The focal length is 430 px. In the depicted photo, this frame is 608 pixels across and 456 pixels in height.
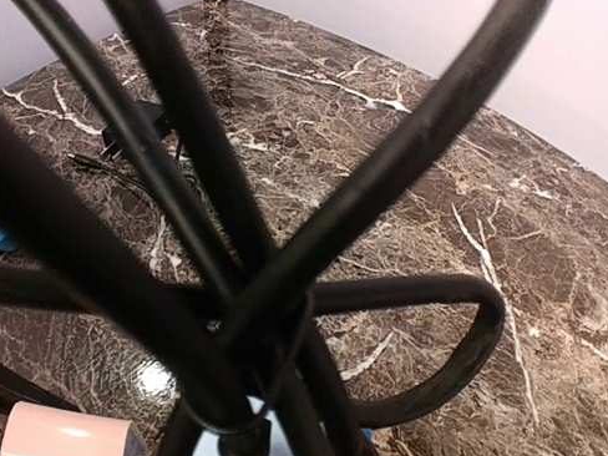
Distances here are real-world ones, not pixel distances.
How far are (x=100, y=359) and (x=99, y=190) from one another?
13.9 centimetres

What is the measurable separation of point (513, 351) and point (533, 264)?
77mm

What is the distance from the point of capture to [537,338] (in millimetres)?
245

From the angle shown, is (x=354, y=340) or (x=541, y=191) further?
(x=541, y=191)

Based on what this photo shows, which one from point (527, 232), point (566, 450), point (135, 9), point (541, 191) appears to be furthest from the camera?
point (541, 191)

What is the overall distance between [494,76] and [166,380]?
21.5cm

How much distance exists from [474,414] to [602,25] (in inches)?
14.37

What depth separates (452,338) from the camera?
0.795 ft

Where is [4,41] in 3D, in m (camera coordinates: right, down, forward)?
(-0.361, -0.232, 0.397)

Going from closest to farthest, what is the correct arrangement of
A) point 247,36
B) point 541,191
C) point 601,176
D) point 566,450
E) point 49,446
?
point 49,446
point 566,450
point 541,191
point 601,176
point 247,36

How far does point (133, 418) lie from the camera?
0.641 ft

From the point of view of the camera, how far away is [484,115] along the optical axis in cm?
40.2

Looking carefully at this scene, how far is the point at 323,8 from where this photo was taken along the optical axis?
519 millimetres

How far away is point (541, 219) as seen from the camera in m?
0.313

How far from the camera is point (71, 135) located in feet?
1.109

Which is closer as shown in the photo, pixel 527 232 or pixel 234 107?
pixel 527 232

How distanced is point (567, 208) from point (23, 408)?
15.55 inches

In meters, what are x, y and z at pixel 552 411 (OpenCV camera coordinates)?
(0.152, 0.109, 0.212)

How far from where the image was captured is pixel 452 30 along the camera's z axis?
0.424m

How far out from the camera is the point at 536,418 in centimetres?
21.0

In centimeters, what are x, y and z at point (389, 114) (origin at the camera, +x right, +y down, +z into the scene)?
(8.0, -10.6, 38.4)

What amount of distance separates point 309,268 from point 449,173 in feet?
1.017
